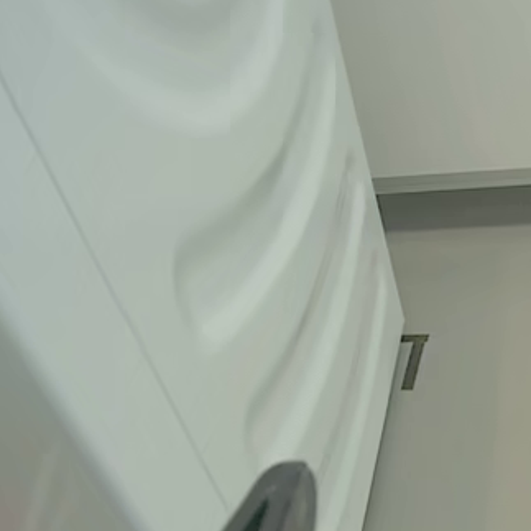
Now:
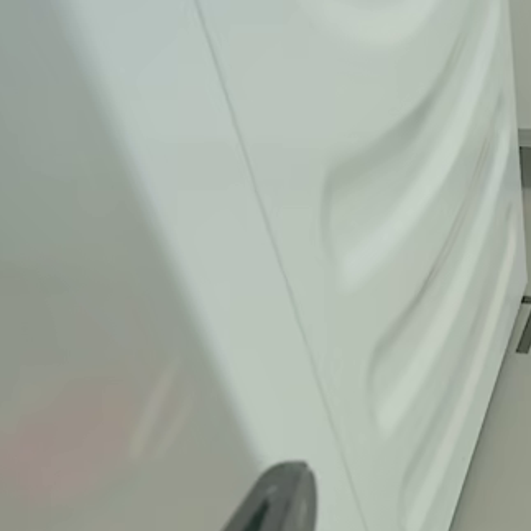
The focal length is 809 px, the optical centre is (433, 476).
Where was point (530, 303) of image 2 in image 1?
[409, 341]
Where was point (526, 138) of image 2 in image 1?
[383, 186]
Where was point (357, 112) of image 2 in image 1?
[201, 193]
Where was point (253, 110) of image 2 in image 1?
[95, 208]
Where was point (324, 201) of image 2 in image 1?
[179, 279]
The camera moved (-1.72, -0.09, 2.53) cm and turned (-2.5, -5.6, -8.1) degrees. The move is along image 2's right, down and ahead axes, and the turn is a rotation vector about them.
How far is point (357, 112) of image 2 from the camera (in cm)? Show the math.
Same point in image 1: (201, 193)
Lens distortion: small
Corrected for the turn = (201, 193) rotated by (2.5, 5.6, 8.1) degrees = (325, 135)
Parallax in x = 325 − 357 = -32 px
Pixels from centre = 325 − 433 = -108 px
Depth = (focal length × move right − pixels from centre × move ahead) / parallax = (809 × (-1.72) − (-108) × 2.53) / (-32) = (-1391.48 − (-273.24)) / (-32) = -1118.24 / (-32) = 34.9 cm
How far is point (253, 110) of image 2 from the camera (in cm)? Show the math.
Same point in image 1: (95, 208)
Lens distortion: small
Corrected for the turn = (95, 208) rotated by (2.5, 5.6, 8.1) degrees = (222, 139)
Parallax in x = 222 − 253 = -31 px
Pixels from centre = 222 − 433 = -211 px
Depth = (focal length × move right − pixels from centre × move ahead) / parallax = (809 × (-1.72) − (-211) × 2.53) / (-31) = (-1391.48 − (-533.83)) / (-31) = -857.65 / (-31) = 27.7 cm
